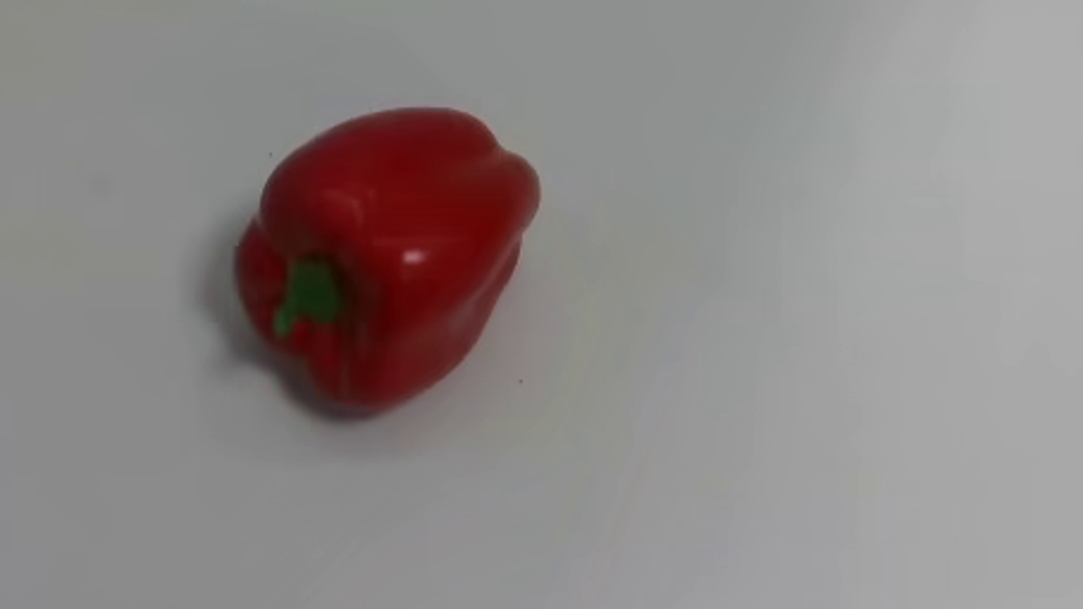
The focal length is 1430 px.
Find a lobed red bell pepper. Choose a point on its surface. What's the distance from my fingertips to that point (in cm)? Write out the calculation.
Where the fingertips would meet: pixel (594, 510), depth ≈ 12.0 cm
Lobed red bell pepper: pixel (390, 254), depth ≈ 37.2 cm
Ahead = object depth - fingertip depth = 37.2 - 12.0 = 25.2 cm
Right of the fingertips ≈ -4.3 cm
Down from the fingertips ≈ -0.1 cm
Straight-line distance = √(ahead² + right² + down²) = √(25.2² + (-4.3)² + (-0.1)²) = 25.6 cm
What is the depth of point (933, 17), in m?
0.541
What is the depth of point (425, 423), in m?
0.411
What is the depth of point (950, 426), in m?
0.423
